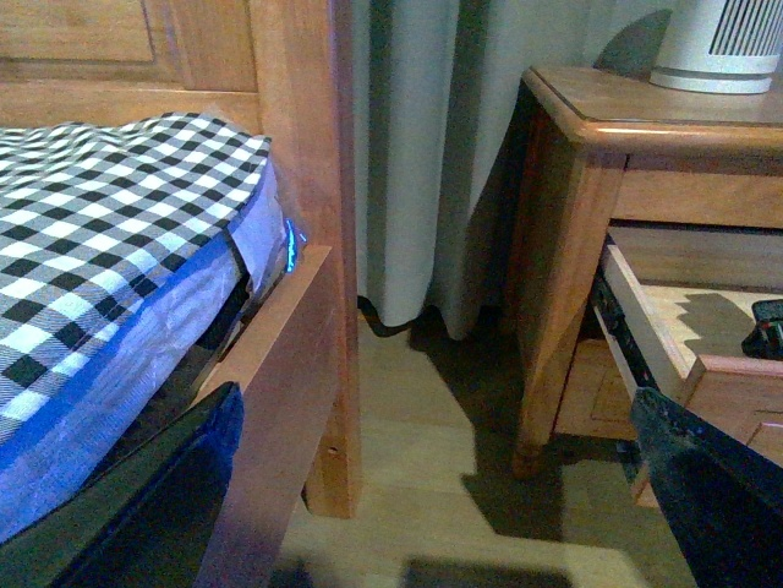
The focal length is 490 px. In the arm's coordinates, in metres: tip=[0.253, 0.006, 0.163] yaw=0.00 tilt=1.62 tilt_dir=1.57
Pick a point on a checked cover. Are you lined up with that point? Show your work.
Checked cover: at (107, 208)
Going straight down, the gripper lands: below the picture
Gap right in the picture ~ -0.151 m
Gap up in the picture ~ 0.160 m
Picture right, in the arm's axes = (cos(yaw), sin(yaw)) = (cos(0.00), sin(0.00)) = (1.000, 0.000)
Picture up, in the arm's axes = (-sin(yaw), cos(yaw)) = (0.000, 1.000)
Move = gap right * picture right + gap up * picture up = -0.151 * (1.000, 0.000) + 0.160 * (0.000, 1.000) = (-0.151, 0.160) m
Goal = tip + move = (0.253, 0.006) + (-0.151, 0.160) = (0.102, 0.166) m
Length of the move = sqrt((-0.151)**2 + 0.160**2) = 0.220 m
Lined up (within 0.02 m)? 0.220 >= 0.02, so no
